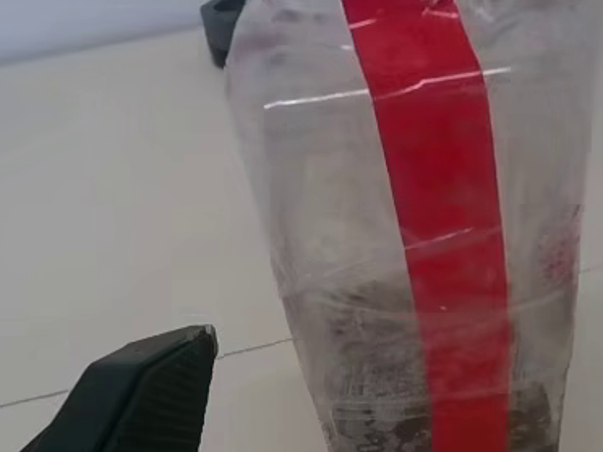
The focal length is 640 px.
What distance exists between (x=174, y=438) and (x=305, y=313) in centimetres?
2.7

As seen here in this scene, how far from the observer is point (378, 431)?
4.12 inches

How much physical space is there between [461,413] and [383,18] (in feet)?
0.20

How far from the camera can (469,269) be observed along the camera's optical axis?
8.8 centimetres

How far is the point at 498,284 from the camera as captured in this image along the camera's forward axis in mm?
90

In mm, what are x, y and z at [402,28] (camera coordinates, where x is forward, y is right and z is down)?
(83, 13, -25)

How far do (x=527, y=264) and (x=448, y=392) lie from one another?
0.03 meters

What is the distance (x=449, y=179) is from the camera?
82 mm

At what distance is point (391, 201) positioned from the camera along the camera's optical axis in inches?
3.32

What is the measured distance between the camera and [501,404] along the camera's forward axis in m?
0.10

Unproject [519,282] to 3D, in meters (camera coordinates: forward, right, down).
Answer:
(0.091, 0.032, 0.008)

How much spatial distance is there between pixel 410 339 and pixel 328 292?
0.048 feet

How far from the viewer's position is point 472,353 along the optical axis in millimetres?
95

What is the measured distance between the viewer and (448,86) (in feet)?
0.25

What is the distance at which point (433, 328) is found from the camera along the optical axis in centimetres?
9.3

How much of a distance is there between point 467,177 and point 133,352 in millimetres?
49

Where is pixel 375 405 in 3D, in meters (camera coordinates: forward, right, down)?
(0.102, 0.012, 0.030)

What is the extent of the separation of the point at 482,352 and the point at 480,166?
3.1 cm
